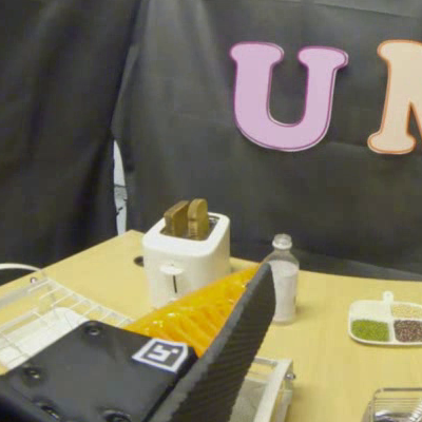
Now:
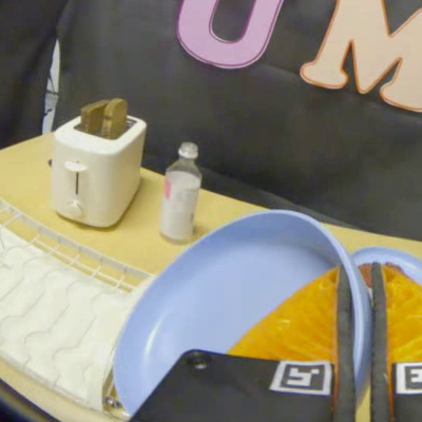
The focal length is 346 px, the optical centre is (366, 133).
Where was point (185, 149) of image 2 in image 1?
[278, 241]
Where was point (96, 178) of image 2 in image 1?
[194, 278]
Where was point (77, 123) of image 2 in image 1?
[162, 228]
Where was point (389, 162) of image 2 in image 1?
out of view
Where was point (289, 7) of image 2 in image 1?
[342, 81]
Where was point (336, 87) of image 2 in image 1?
[405, 151]
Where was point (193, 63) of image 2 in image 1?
[258, 150]
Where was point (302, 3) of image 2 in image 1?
[353, 74]
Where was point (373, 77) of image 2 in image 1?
out of view
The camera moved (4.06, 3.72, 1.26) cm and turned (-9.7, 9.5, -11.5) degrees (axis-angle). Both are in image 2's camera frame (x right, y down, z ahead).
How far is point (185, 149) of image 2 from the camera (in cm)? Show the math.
In image 1: (278, 241)
Lens distortion: too large to triangulate
Depth by eye ~ 50.2 cm
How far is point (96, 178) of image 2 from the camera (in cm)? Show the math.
In image 1: (194, 278)
Lens distortion: too large to triangulate
Depth by eye ~ 40.9 cm
